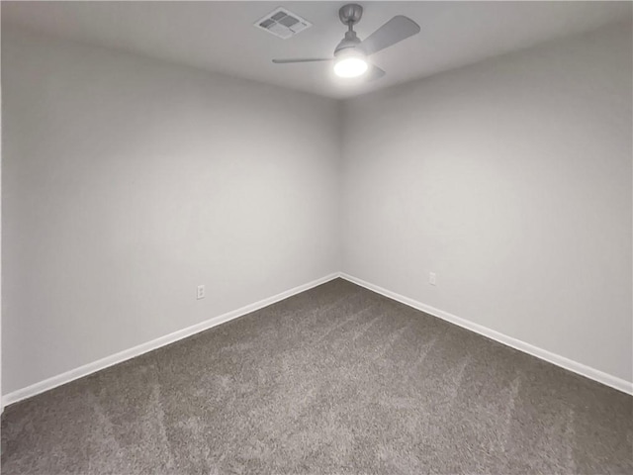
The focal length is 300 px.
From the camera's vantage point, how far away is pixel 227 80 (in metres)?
2.70

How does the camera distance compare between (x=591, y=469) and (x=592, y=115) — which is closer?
(x=591, y=469)

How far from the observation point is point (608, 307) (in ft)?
6.75

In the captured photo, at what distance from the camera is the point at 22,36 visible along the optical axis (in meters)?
1.81

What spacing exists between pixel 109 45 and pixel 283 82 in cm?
143

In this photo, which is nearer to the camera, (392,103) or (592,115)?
(592,115)

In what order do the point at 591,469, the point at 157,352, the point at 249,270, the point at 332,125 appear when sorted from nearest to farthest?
the point at 591,469 → the point at 157,352 → the point at 249,270 → the point at 332,125

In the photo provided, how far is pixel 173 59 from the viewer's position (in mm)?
2330

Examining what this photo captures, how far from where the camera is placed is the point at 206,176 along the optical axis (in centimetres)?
267

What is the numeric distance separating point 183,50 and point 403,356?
9.28 ft

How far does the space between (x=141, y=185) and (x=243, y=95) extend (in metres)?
1.25

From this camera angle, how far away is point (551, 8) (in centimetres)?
169

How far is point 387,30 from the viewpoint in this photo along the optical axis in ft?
5.04

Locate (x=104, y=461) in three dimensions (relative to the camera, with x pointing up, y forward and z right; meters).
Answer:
(-1.13, 1.52, -1.07)

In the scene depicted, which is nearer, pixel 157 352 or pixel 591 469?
pixel 591 469

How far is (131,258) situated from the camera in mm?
2326

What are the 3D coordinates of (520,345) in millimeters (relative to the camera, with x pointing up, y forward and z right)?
(-892, 2479, 1682)

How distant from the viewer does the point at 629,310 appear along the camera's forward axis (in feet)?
6.51

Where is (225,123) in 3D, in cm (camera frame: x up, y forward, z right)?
(104, 273, -83)

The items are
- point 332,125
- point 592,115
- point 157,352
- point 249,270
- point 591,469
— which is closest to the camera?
point 591,469

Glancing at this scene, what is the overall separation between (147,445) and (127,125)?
82.2 inches

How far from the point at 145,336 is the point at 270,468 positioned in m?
1.56

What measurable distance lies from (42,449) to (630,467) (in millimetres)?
2986
